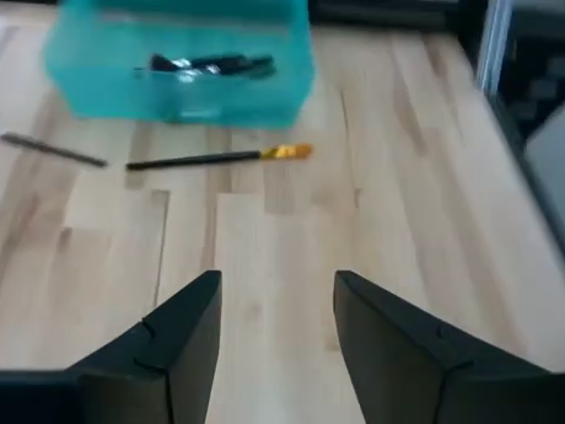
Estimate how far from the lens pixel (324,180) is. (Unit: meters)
0.398
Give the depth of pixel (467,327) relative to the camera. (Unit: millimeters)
338
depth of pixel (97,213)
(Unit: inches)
13.2
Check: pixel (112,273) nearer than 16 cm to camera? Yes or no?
No
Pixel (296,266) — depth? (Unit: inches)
13.5
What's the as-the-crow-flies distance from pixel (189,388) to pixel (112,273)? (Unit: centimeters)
27.2
